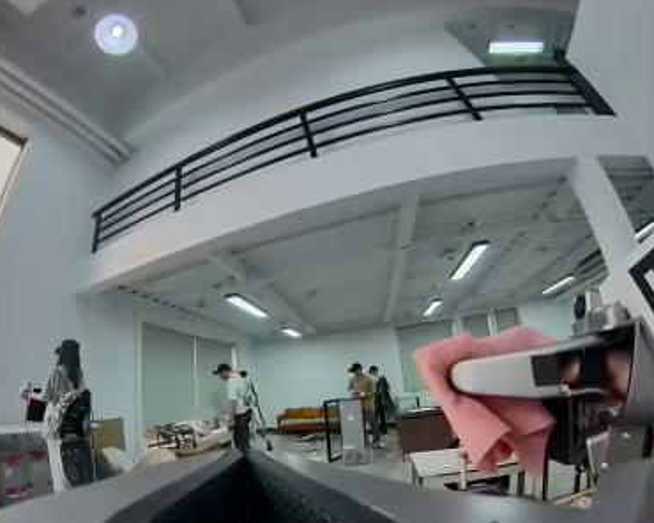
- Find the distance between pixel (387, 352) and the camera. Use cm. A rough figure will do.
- 599 centimeters
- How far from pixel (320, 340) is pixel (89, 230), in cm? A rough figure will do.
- 524 centimeters
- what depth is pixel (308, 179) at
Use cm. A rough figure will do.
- 226 centimeters
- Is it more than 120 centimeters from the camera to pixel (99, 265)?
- yes
